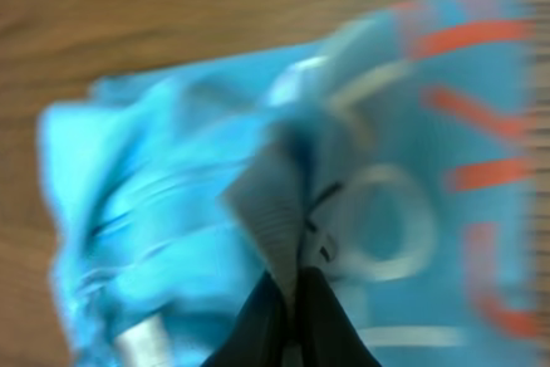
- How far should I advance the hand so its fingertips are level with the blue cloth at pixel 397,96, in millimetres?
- ~89 mm
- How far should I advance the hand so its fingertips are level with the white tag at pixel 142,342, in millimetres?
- ~45 mm
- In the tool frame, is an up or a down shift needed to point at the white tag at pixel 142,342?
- down
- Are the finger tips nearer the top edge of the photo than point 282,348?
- yes
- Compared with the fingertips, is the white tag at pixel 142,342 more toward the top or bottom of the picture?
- bottom
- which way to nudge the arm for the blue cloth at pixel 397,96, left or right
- right
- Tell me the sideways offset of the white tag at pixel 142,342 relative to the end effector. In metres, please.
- left 0.062 m
